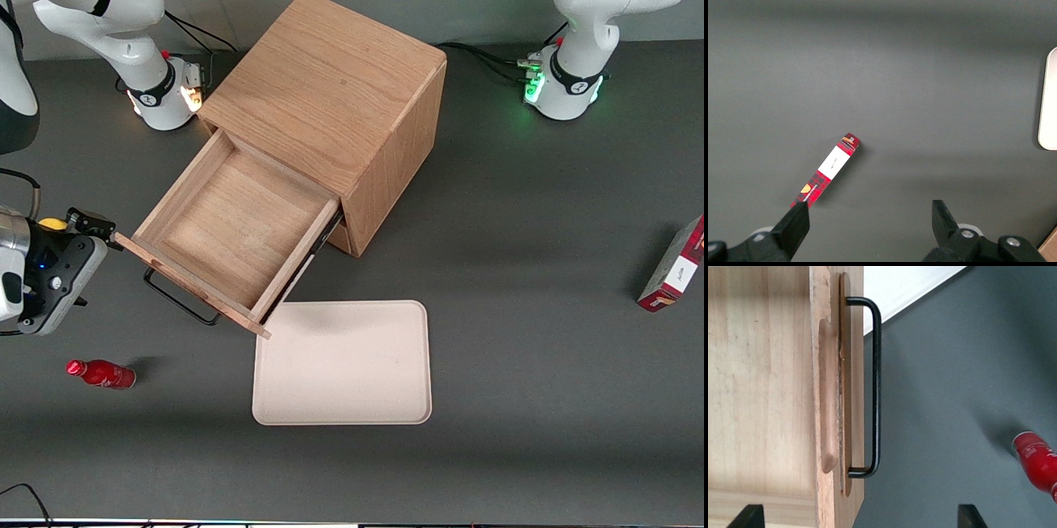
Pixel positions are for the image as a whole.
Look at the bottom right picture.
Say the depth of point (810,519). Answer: approximately 333mm
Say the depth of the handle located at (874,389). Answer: approximately 306mm
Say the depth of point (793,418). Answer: approximately 378mm
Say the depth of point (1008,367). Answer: approximately 531mm
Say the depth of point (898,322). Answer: approximately 547mm
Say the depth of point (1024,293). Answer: approximately 510mm
